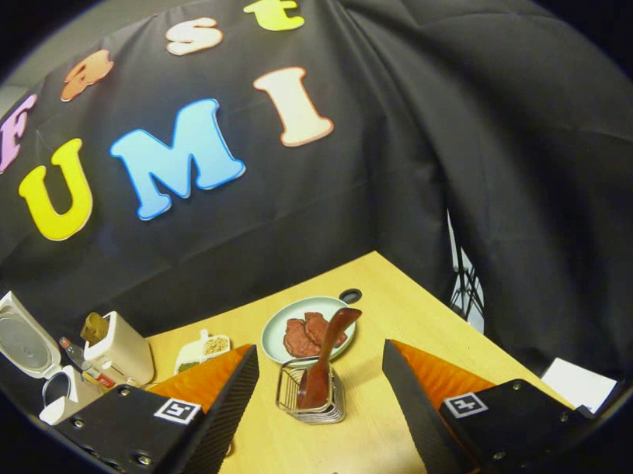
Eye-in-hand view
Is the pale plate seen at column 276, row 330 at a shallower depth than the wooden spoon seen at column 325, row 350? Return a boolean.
false
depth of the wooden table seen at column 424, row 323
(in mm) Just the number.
424
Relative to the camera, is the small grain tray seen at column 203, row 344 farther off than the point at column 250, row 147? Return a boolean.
false
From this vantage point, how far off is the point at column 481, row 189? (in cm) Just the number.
56.4
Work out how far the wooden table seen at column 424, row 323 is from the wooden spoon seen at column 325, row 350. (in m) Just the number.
0.240
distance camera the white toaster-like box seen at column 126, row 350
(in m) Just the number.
0.402
